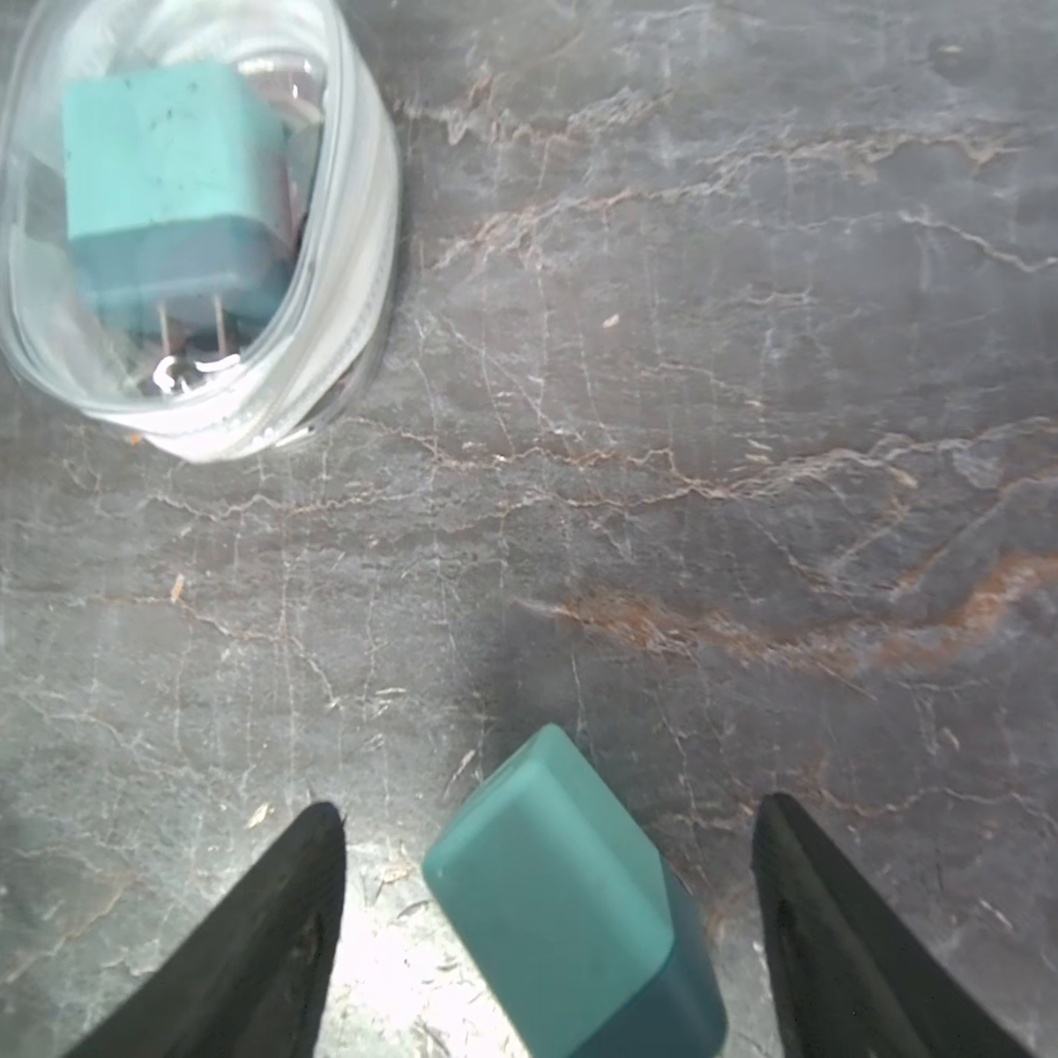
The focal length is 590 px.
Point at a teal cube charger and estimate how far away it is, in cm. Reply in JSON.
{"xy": [181, 236], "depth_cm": 12.2}
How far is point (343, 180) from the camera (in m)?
0.121
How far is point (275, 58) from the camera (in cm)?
12.9
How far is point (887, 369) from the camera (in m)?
0.134
